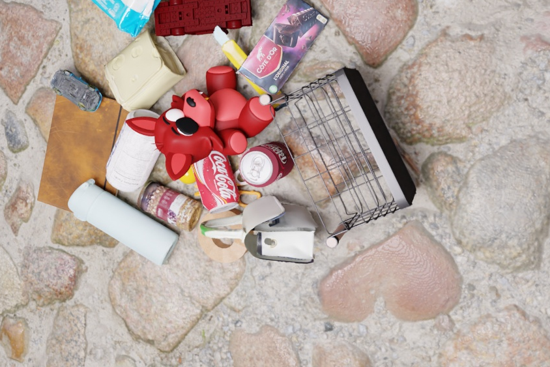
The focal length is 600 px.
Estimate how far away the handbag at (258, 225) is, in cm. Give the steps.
Edges: (202, 223), (314, 234)
True span across the view ≈ 17.6 cm
Span in pixels = √((314 - 202)² + (234 - 223)²) = 113 px
Distance from the camera = focal length · true span / span in pixels = 600 · 17.6 / 113 = 93.5 cm
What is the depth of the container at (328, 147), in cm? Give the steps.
Edges: (312, 81), (376, 219)
True span across the view ≈ 22.5 cm
Span in pixels = √((376 - 312)² + (219 - 81)²) = 152 px
Distance from the camera = focal length · true span / span in pixels = 600 · 22.5 / 152 = 88.8 cm
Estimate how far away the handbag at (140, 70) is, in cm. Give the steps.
Edges: (115, 98), (171, 47)
True span across the view ≈ 13.3 cm
Span in pixels = √((171 - 115)² + (98 - 47)²) = 76 px
Distance from the camera = focal length · true span / span in pixels = 600 · 13.3 / 76 = 105.0 cm
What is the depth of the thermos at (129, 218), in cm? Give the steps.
Edges: (73, 191), (170, 253)
True span across the view ≈ 20.9 cm
Span in pixels = √((170 - 73)² + (253 - 191)²) = 115 px
Distance from the camera = focal length · true span / span in pixels = 600 · 20.9 / 115 = 109.0 cm
